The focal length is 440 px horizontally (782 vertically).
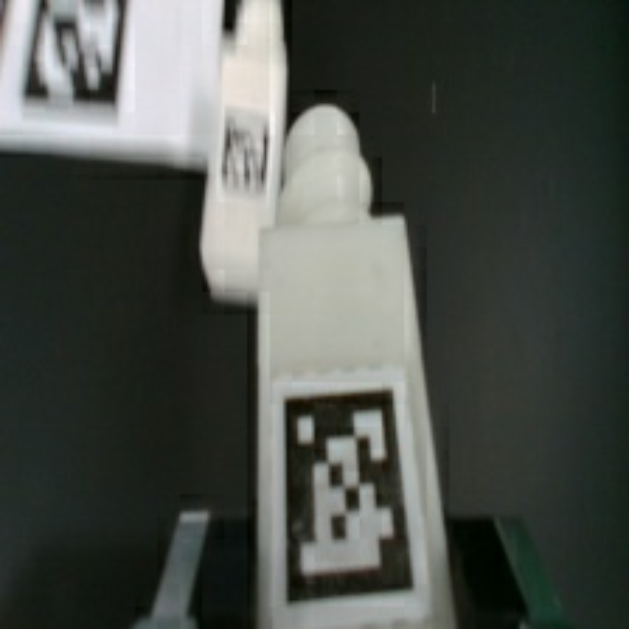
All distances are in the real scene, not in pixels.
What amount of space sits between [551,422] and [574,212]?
72mm

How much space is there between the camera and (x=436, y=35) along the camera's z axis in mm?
264

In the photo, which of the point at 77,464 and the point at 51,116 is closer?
the point at 77,464

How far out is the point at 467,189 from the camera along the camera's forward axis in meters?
0.244

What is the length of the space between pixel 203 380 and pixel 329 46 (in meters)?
0.129

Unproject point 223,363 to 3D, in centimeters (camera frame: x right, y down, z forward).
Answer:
(-4.7, 1.5, 21.6)

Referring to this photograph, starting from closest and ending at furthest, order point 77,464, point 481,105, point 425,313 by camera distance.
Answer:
point 77,464
point 425,313
point 481,105

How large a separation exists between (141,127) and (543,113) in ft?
0.739

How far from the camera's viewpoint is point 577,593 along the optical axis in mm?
207

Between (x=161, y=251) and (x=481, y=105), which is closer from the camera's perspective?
(x=161, y=251)

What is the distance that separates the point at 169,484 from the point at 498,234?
0.598 feet

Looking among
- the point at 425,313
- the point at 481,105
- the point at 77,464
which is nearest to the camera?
the point at 77,464

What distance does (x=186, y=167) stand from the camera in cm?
23.4

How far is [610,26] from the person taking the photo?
0.910 ft

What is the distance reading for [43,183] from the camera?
226mm

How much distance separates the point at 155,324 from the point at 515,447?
179 mm

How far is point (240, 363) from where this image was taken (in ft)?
0.709

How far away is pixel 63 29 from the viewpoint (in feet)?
0.799

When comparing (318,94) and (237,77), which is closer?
(237,77)

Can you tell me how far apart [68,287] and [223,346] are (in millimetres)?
77

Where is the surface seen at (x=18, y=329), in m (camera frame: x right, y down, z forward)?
(-0.143, 0.005, 0.212)

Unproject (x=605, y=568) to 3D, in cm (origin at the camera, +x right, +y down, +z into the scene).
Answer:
(13.6, 6.9, 21.1)

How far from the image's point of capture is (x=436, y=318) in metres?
0.228
